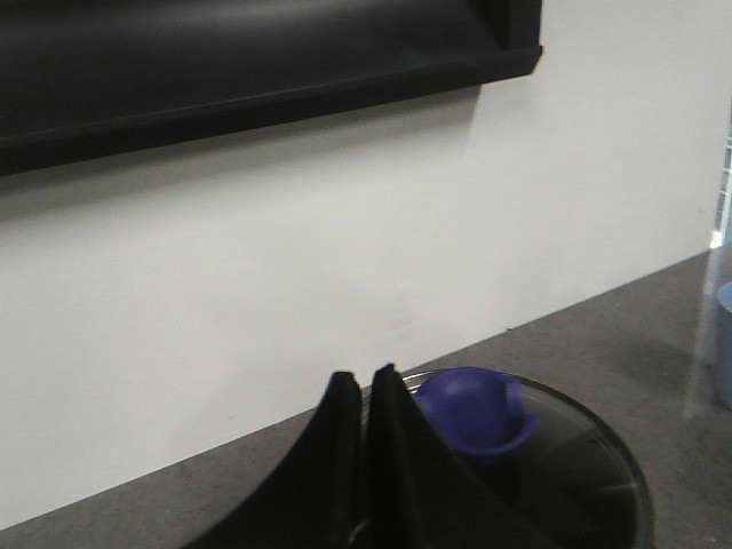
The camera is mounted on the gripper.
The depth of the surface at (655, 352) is sixty centimetres.
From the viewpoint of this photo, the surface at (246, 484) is forty-nine centimetres away.
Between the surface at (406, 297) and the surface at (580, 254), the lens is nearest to the surface at (406, 297).
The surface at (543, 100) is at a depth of fifty-seven centimetres.
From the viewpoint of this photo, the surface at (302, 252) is fifty centimetres away.
